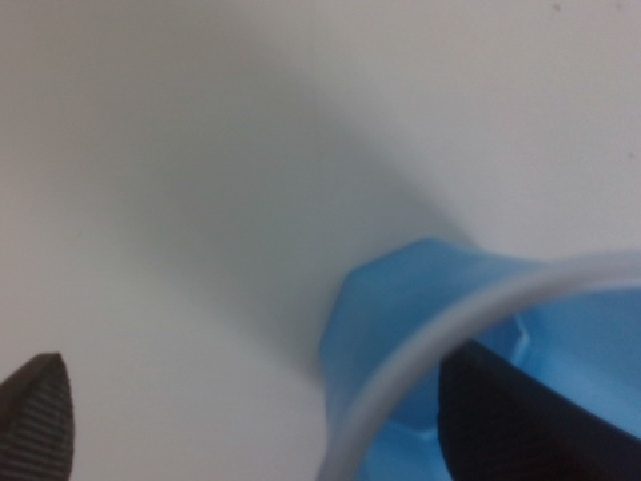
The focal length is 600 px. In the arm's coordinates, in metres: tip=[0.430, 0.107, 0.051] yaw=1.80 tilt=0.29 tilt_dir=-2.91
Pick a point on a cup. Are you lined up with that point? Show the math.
Cup: at (399, 307)
Spot straight below the gripper: (261, 354)
Gap right in the picture ≈ 0.032 m
Gap up in the picture ≈ 0.010 m
Picture right, in the arm's axes = (cos(yaw), sin(yaw)) = (cos(1.80), sin(1.80)) = (-0.227, 0.974)
Picture up, in the arm's axes = (-sin(yaw), cos(yaw)) = (-0.974, -0.227)
Move = gap right * picture right + gap up * picture up = 0.032 * (-0.227, 0.974) + 0.010 * (-0.974, -0.227) = (-0.017, 0.029) m
New position = tip + move = (0.430, 0.107) + (-0.017, 0.029) = (0.413, 0.136) m
Length of the move = sqrt((-0.017)^2 + 0.029^2) = 0.034 m
Lined up (within 0.02 m)? 0.034 >= 0.02, so no
